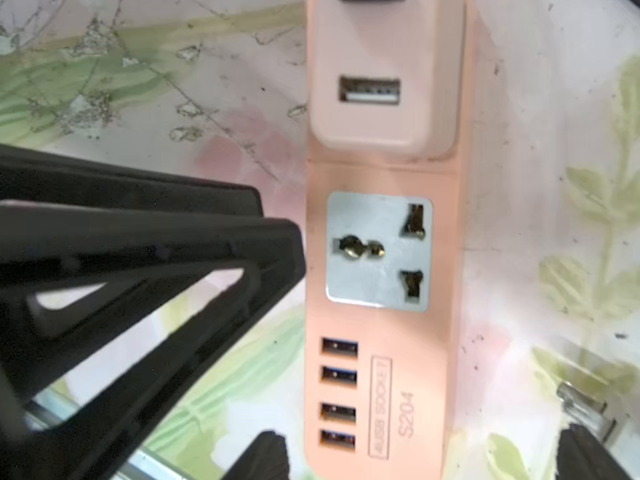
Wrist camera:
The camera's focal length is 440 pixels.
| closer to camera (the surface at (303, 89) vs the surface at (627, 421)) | surface at (627, 421) |
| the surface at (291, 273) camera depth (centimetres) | 11.7 |
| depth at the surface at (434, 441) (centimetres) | 14.4 |
